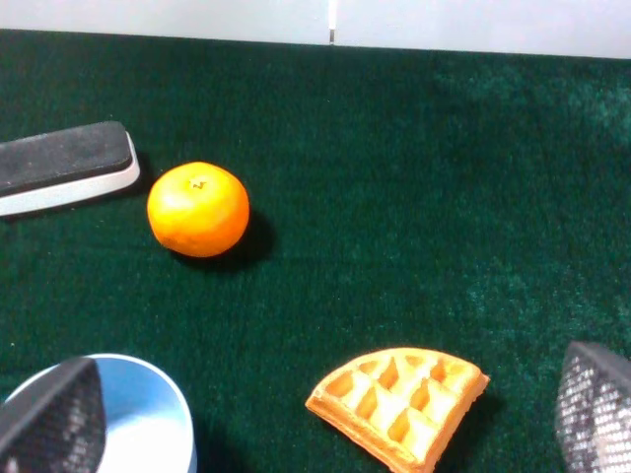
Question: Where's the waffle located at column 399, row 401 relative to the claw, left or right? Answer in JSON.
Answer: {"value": "right"}

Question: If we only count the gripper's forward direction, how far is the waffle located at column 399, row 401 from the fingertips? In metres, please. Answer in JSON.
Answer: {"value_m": 0.195}

